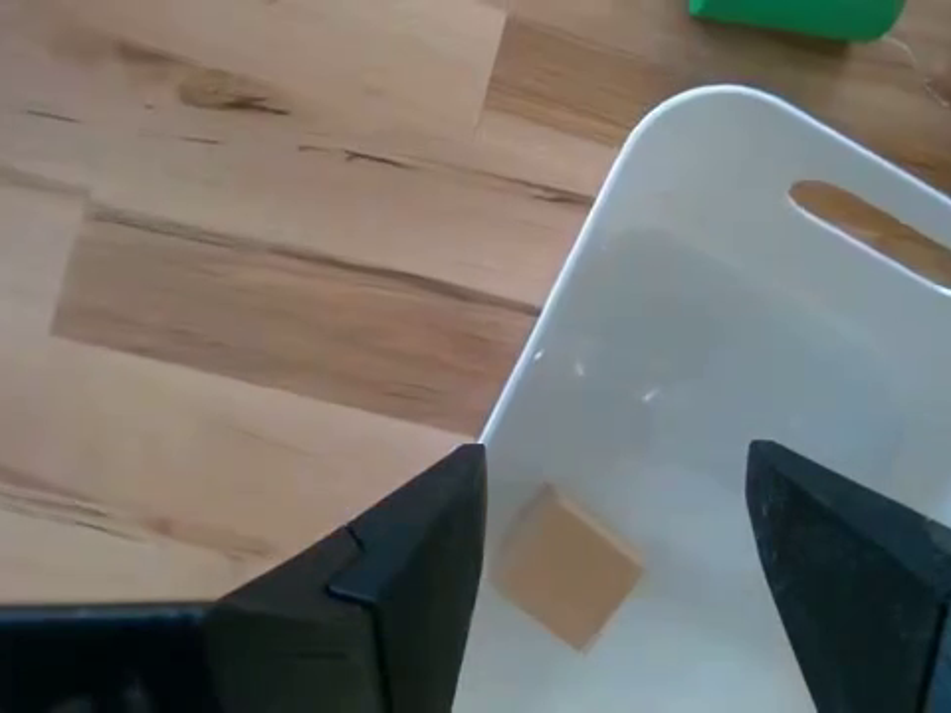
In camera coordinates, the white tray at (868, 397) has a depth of 8.6 inches.
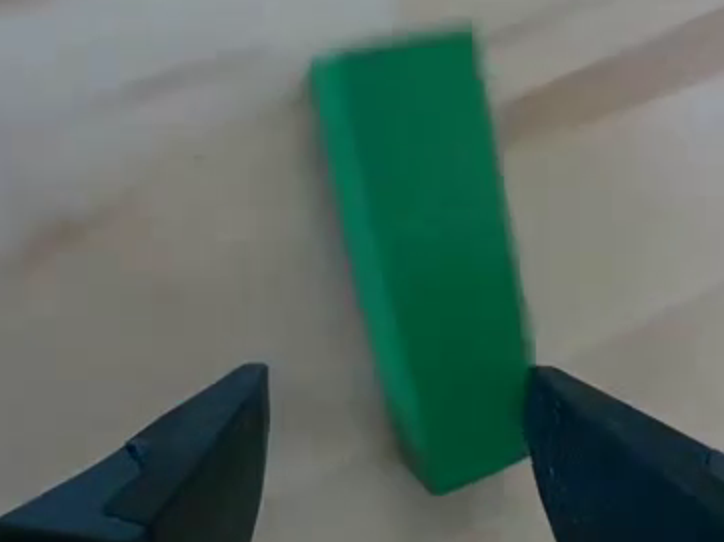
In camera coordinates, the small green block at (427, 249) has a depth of 4.2 inches.
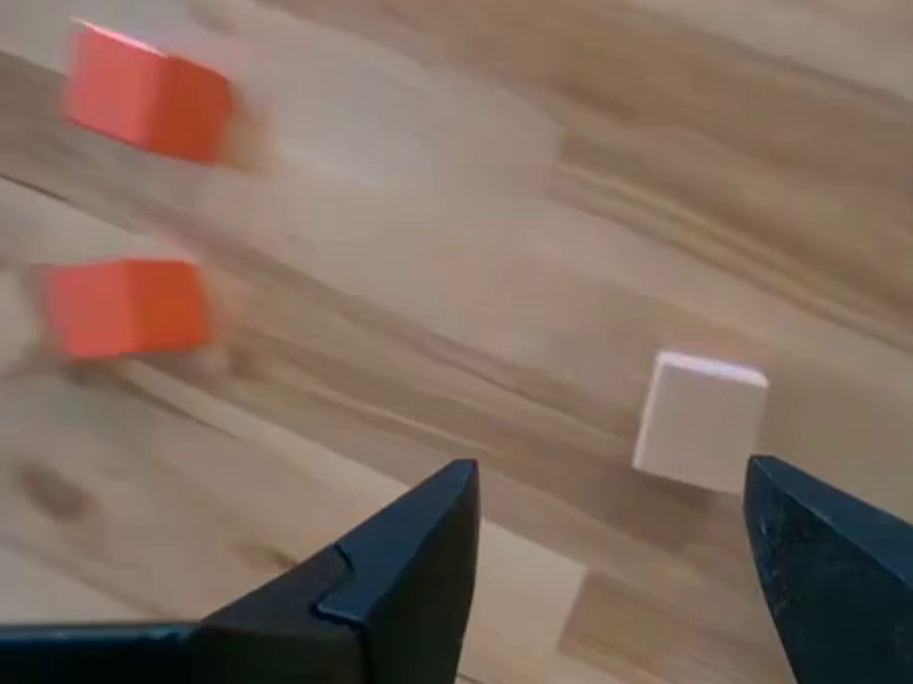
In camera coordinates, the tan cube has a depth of 6.9 inches.
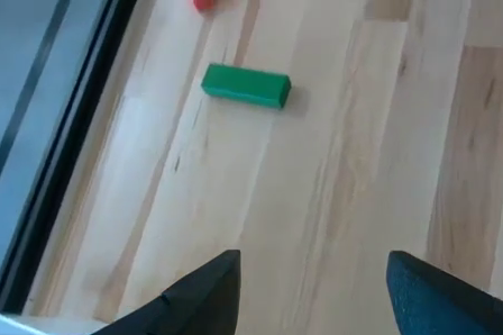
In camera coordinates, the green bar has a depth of 12.0 inches.
